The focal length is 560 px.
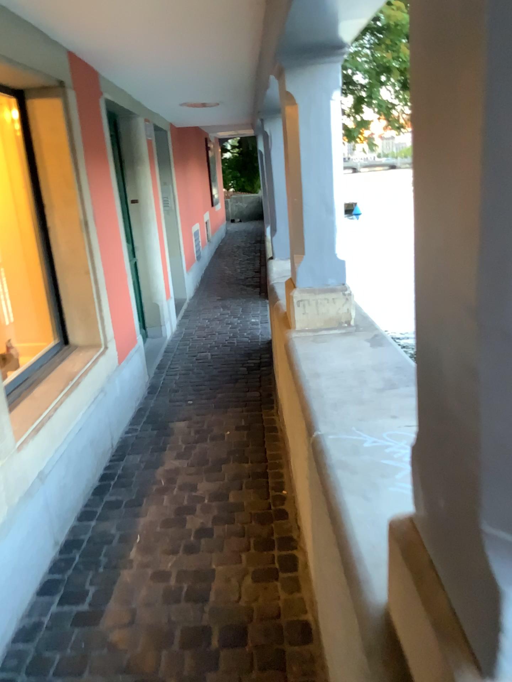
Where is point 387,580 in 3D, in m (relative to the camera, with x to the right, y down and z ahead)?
(0.21, 0.40, 0.91)

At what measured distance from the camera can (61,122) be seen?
287 cm

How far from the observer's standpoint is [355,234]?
8.11 feet

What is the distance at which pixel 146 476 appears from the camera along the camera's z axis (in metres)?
2.79

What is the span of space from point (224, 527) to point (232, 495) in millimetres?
246

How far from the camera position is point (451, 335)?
58 centimetres

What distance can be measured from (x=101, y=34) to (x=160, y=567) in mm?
2377

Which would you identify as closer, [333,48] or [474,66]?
[474,66]

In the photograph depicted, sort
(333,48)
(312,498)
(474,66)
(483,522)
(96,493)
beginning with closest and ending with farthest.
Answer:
1. (474,66)
2. (483,522)
3. (312,498)
4. (333,48)
5. (96,493)

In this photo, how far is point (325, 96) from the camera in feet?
7.29

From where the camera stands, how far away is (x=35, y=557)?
204 centimetres

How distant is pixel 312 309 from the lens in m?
2.47

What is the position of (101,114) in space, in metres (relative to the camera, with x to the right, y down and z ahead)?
(-0.96, -1.37, 3.53)

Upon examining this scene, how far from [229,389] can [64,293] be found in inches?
51.3

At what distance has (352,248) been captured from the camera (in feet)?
8.14

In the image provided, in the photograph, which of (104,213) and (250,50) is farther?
(104,213)

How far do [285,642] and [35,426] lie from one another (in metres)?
1.22

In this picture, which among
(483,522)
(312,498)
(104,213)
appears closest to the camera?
(483,522)

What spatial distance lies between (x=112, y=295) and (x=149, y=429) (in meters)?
0.82

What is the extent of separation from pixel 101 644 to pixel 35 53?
239 cm

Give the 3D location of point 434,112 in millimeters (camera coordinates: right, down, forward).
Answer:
(181, -223, 568)

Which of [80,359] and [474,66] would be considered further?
[80,359]

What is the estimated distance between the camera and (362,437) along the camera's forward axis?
1478 millimetres
